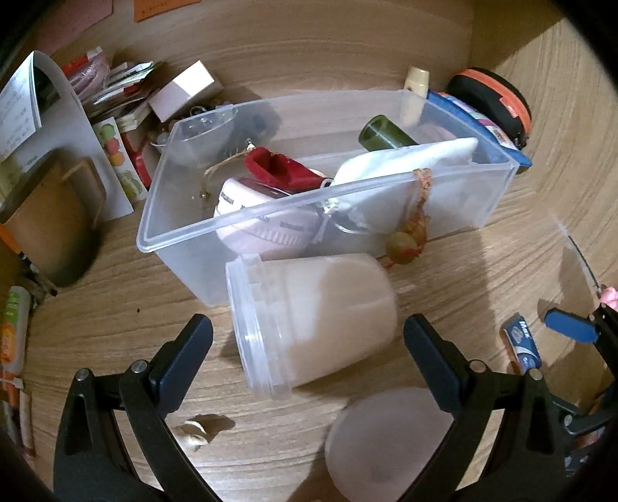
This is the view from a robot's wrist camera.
If I'm looking through this camera, how far away is pixel x=274, y=411?
Options: 20.2 centimetres | 10.7 centimetres | 5.6 centimetres
10.7 centimetres
What's the z-distance of pixel x=124, y=328 from the camera?
Options: 19.6 centimetres | 13.2 centimetres | 8.8 centimetres
13.2 centimetres
From the camera's point of view, is pixel x=442, y=358 more than 3 centimetres away?
Options: No | Yes
Yes
How much is the distance from pixel x=145, y=338 to pixel x=392, y=360?
Options: 38.7 centimetres | 16.3 centimetres | 25.2 centimetres
16.3 centimetres
Camera-to-pixel x=136, y=304 range?
Options: 14.4 centimetres | 9.5 centimetres
14.4 centimetres
